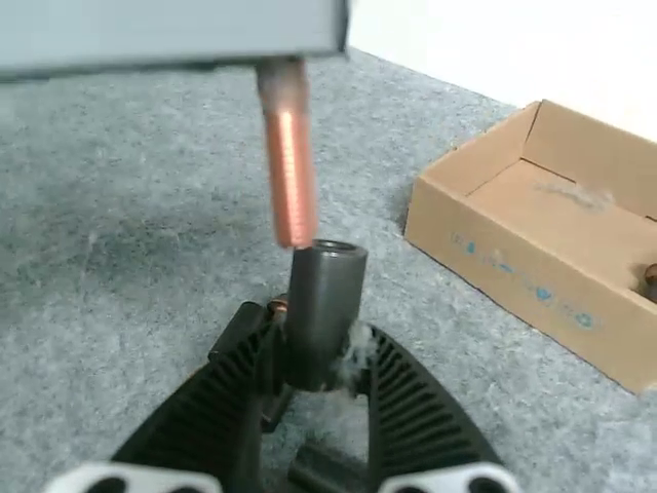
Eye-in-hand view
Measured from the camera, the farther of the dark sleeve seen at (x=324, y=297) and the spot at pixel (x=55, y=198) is the spot at pixel (x=55, y=198).
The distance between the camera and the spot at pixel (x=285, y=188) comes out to 8.7 centimetres.
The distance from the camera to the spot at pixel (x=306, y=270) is 11.2 centimetres.
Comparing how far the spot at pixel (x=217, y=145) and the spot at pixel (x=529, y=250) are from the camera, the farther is the spot at pixel (x=217, y=145).
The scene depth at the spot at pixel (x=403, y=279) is 26.8 centimetres.
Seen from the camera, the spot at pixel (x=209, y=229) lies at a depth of 29.5 centimetres.
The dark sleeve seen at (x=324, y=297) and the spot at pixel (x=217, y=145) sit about 28.9 centimetres from each other.
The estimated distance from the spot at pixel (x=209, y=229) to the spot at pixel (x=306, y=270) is 19.9 centimetres.
